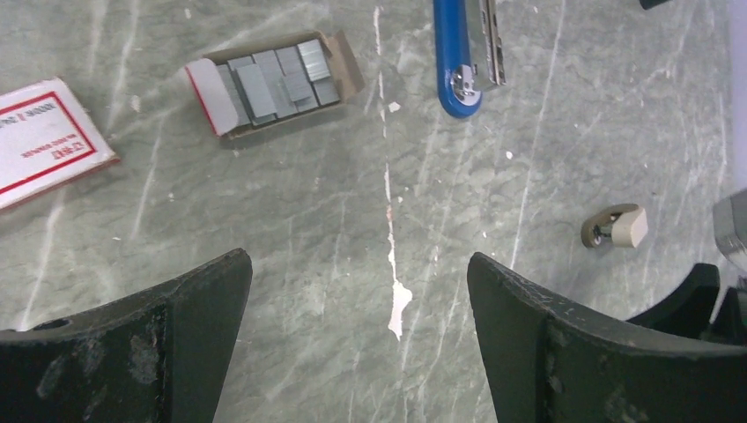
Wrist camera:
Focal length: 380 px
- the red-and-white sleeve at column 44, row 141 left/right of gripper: Left.
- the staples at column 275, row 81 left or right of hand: Left.
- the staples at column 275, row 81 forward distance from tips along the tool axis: 10.1cm.
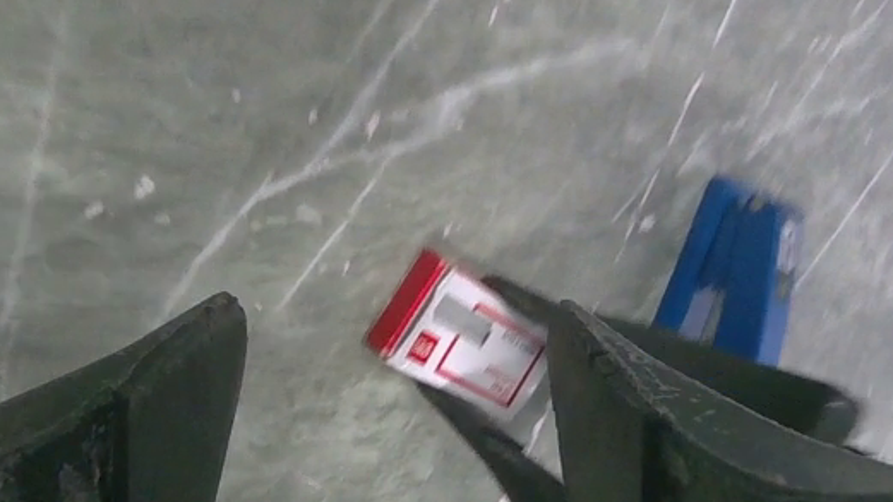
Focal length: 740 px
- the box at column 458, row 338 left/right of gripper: Right.
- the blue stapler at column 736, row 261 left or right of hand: Right.
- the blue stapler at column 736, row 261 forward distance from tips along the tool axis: 10.5cm.
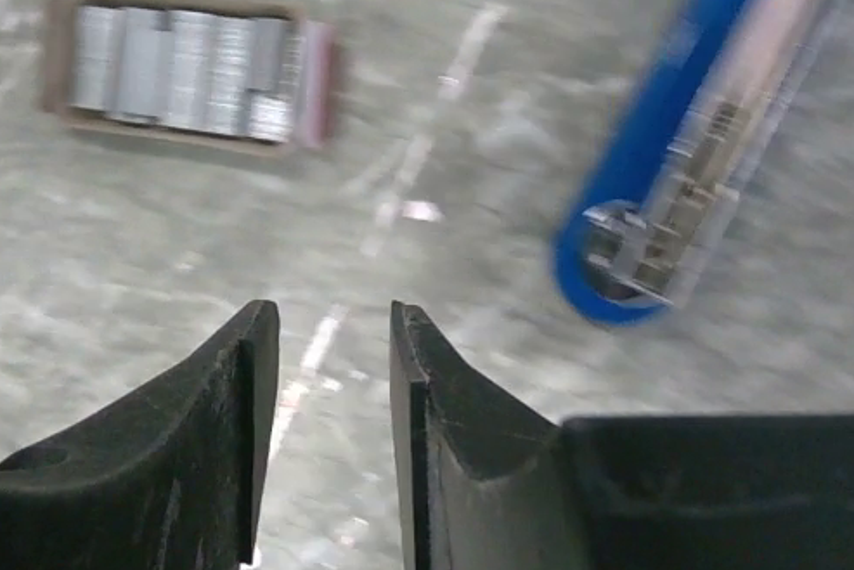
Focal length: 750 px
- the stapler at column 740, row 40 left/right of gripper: Right.
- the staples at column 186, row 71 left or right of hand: Left.
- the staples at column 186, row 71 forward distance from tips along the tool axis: 9.7cm.
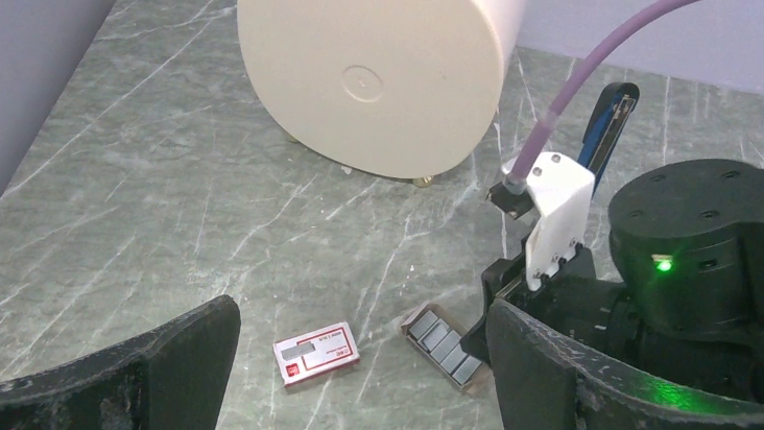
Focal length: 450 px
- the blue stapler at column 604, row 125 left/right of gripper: Right.
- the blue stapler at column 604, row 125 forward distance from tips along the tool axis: 28.7cm.
